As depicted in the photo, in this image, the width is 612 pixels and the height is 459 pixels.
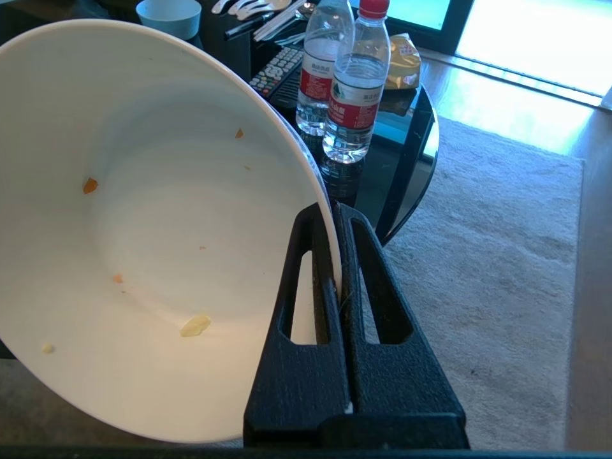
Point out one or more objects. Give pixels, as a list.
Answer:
- dish [131,229]

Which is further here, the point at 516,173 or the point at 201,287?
the point at 516,173

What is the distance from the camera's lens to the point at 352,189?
541 mm

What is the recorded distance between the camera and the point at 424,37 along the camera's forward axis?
5.980 ft

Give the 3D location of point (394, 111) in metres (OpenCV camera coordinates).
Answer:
(0.146, -0.195, 0.682)

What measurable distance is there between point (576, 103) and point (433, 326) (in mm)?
1308

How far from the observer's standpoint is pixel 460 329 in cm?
92.2

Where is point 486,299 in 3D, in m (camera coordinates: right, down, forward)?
(0.428, 0.167, 0.983)

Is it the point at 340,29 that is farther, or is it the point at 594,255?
the point at 594,255

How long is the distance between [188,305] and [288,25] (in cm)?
83.7

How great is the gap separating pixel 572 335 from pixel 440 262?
0.327 metres

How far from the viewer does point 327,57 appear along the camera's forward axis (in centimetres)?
53.1

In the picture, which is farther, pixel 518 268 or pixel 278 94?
pixel 518 268

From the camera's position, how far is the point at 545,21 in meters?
1.734

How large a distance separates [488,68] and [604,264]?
104.2 centimetres

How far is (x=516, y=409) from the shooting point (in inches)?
31.92

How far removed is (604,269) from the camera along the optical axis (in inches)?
42.76

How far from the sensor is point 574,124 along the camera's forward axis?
1.550m
